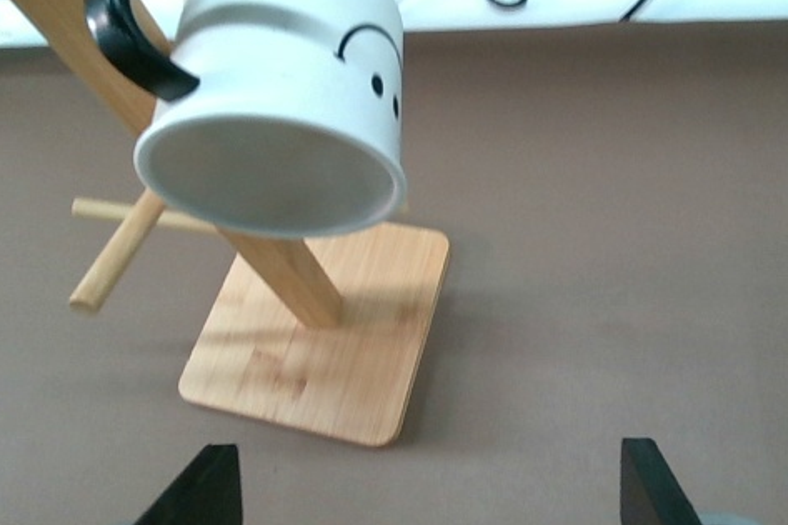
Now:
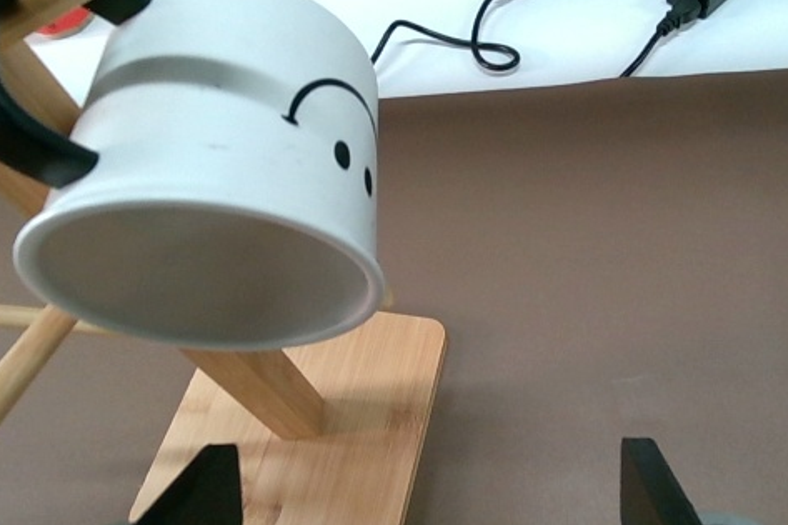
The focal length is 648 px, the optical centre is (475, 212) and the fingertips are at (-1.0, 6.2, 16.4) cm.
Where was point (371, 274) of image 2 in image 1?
[396, 178]
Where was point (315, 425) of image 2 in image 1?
[335, 317]
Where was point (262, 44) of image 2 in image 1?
out of view
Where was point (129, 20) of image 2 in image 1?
out of view
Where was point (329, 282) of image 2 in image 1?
[361, 184]
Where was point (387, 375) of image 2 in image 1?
[397, 278]
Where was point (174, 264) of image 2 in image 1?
[242, 166]
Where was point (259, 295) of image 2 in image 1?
[304, 193]
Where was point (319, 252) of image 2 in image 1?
[357, 160]
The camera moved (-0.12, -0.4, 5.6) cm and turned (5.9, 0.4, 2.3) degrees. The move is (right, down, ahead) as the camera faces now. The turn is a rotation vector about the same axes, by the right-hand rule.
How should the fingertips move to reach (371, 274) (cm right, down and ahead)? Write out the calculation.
In image 1: (396, 178)
Lens distortion: small
With the camera's turn undone = (396, 178) rotated by (-5.9, -0.4, -2.3) degrees = (391, 248)
Disparity in y = 248 - 274 = -26 px
Pixels from centre = 248 - 212 = 36 px
Depth = (focal length · move down - pixels from centre · move ahead) / disparity = (648 · (-0.4) - 36 · 5.6) / (-26) = (-259.2 - 201.6) / (-26) = -460.8 / (-26) = 17.7 cm
Right of the camera = (x - centre x) · depth / focal length = (371 - 475) · 17.7 / 648 = -2.8 cm
Down from the camera = (y - centre y) · depth / focal length = (274 - 212) · 17.7 / 648 = 1.7 cm
From the fingertips = (right, down, depth) - fingertips = (-2.8, 1.7, 17.7) - (-1.0, 6.2, 16.4) = (-1.8, -4.5, 1.3) cm
Is that point where the fingertips would close? no
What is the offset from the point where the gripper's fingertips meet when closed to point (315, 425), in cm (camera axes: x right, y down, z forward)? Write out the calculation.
In image 1: (335, 317)
Lens distortion: small
With the camera's turn undone = (335, 317) rotated by (-5.9, -0.4, -2.3) degrees = (333, 393)
Disparity in y = 393 - 425 = -32 px
Pixels from centre = 393 - 212 = 181 px
Depth = (focal length · move down - pixels from centre · move ahead) / disparity = (648 · (-0.4) - 181 · 5.6) / (-32) = (-259.2 - 1013.6) / (-32) = -1272.8 / (-32) = 39.8 cm
Right of the camera ≈ -9.8 cm
Down from the camera ≈ 13.2 cm
From the fingertips = (right, down, depth) - fingertips = (-9.8, 13.2, 39.8) - (-1.0, 6.2, 16.4) = (-8.8, 7.0, 23.4) cm
Is that point where the fingertips would close? no
